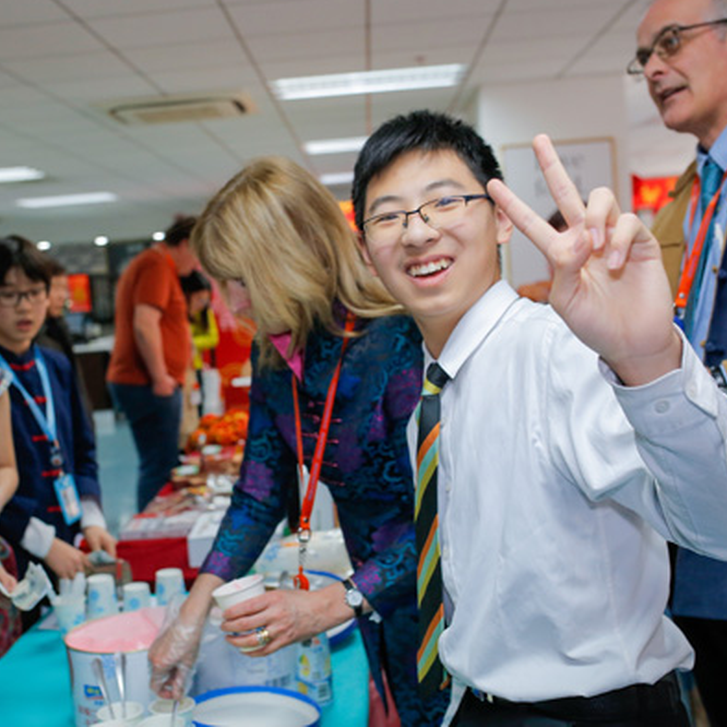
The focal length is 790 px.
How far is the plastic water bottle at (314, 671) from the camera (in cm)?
139.5
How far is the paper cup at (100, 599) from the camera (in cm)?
171.7
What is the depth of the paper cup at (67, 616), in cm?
173.2
